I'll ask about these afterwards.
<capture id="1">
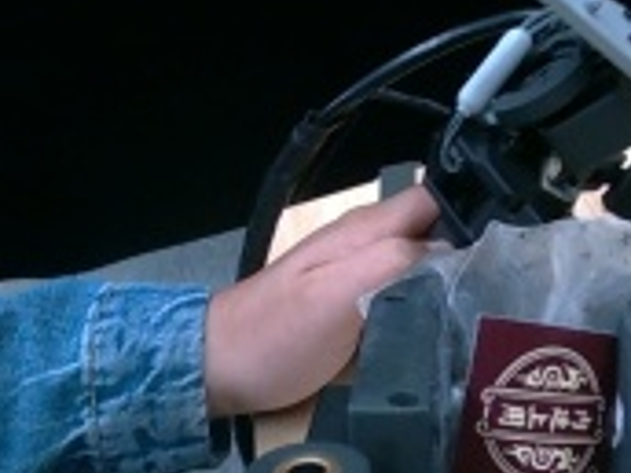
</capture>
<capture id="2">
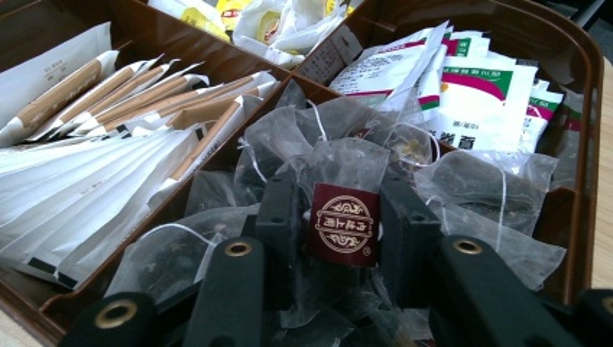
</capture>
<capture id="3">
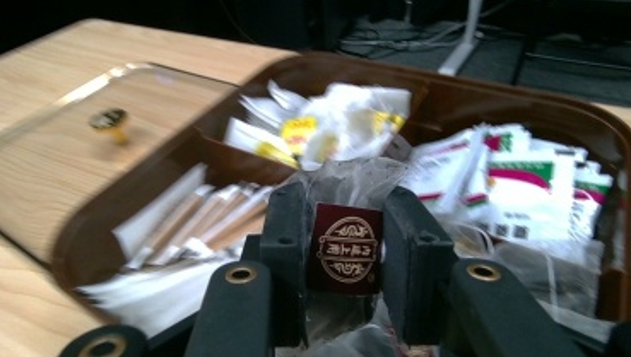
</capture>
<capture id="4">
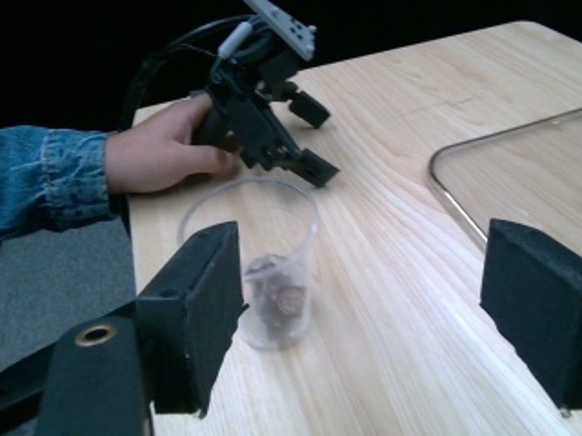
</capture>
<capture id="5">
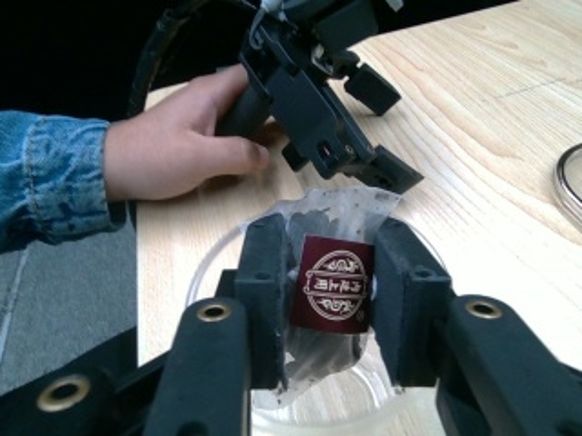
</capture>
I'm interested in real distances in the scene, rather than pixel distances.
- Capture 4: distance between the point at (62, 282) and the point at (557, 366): 129 centimeters.
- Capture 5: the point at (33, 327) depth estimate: 98 centimeters.
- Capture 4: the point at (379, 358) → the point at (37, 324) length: 110 centimeters.
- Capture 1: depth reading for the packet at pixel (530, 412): 9 centimeters.
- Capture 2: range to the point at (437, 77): 16 centimeters.
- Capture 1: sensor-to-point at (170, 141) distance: 121 centimeters.
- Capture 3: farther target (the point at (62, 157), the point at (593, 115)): The point at (62, 157).
